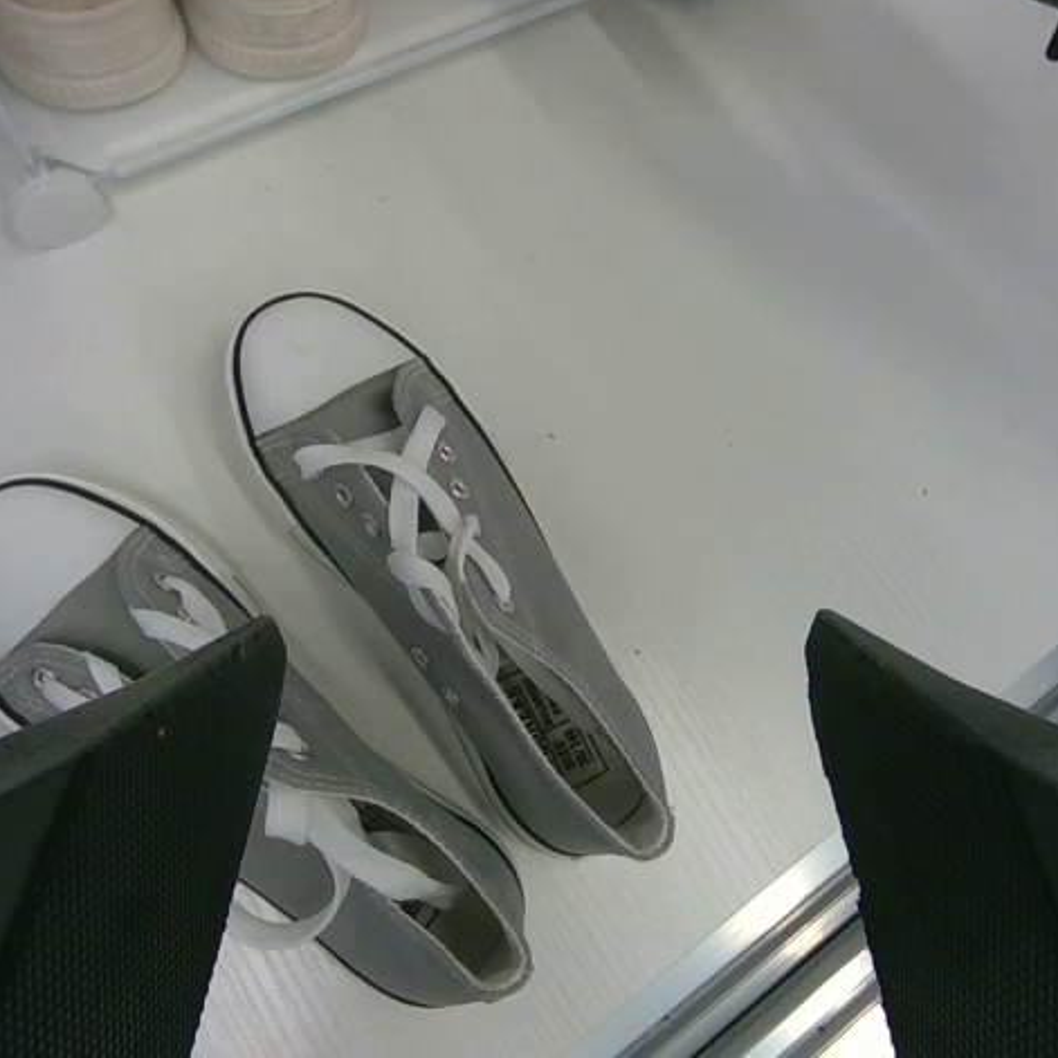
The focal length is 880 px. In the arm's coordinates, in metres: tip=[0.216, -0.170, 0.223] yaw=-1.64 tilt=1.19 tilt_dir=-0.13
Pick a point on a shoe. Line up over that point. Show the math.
Shoe: pixel (387, 475)
Where the gripper would land: (471, 717)
Gap right in the image ~ -0.032 m
Gap up in the image ~ 0.083 m
Image right, in the arm's axes = (cos(yaw), sin(yaw)) = (cos(-1.64), sin(-1.64)) = (-0.069, -0.998)
Image up, in the arm's axes = (-sin(yaw), cos(yaw)) = (0.998, -0.069)
Move = gap right * image right + gap up * image up = -0.032 * (-0.069, -0.998) + 0.083 * (0.998, -0.069) = (0.085, 0.026) m
Target = tip + move = (0.216, -0.170) + (0.085, 0.026) = (0.301, -0.144) m
Length of the move = sqrt(0.085**2 + 0.026**2) = 0.089 m
Already lined up (within 0.02 m)? 0.089 >= 0.02, so no
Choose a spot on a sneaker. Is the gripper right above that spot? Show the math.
Sneaker: pixel (81, 46)
Where the gripper would land: (471, 717)
Gap right in the image ~ -0.162 m
Gap up in the image ~ 0.260 m
Image right, in the arm's axes = (cos(yaw), sin(yaw)) = (cos(-1.64), sin(-1.64)) = (-0.069, -0.998)
Image up, in the arm's axes = (-sin(yaw), cos(yaw)) = (0.998, -0.069)
Move = gap right * image right + gap up * image up = -0.162 * (-0.069, -0.998) + 0.260 * (0.998, -0.069) = (0.271, 0.144) m
Target = tip + move = (0.216, -0.170) + (0.271, 0.144) = (0.487, -0.026) m
Length of the move = sqrt(0.271**2 + 0.144**2) = 0.307 m
Lined up (within 0.02 m)? 0.307 >= 0.02, so no
